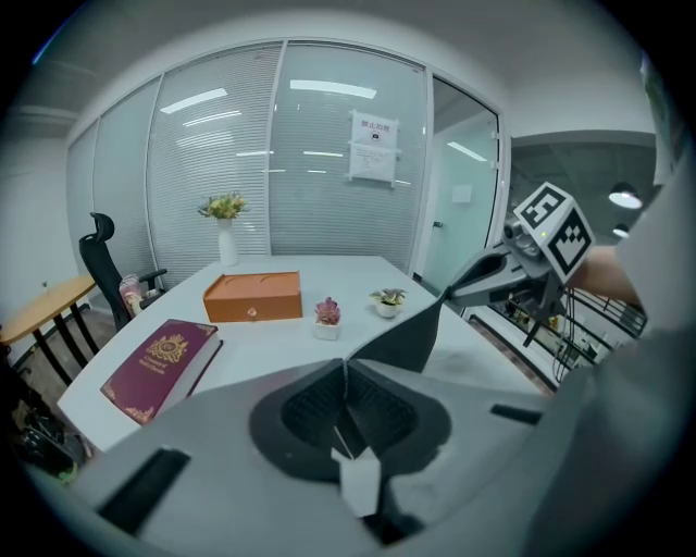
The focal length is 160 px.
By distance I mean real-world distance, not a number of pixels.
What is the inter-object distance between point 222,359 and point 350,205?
1.084m

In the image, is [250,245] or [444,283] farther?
[444,283]

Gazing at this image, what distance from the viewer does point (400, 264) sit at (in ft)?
4.304

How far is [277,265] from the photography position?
764 millimetres

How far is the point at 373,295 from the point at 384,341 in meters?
0.293

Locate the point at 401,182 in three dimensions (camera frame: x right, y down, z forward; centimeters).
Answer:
(40.5, -70.1, 105.6)

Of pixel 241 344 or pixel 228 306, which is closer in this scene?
pixel 241 344

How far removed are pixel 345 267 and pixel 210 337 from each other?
626 mm

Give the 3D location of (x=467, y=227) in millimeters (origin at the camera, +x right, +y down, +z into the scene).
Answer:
(1431, -602, 1639)

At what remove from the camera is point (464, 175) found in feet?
5.065

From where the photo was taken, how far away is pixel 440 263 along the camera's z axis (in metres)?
2.129

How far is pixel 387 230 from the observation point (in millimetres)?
1181

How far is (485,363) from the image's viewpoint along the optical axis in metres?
0.267

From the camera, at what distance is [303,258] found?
895 mm

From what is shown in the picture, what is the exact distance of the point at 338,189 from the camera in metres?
1.015

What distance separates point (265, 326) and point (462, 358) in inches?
17.70

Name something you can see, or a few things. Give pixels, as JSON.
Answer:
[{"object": "mat", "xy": [409, 337]}]

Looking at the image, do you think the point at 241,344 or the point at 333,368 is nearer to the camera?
the point at 333,368
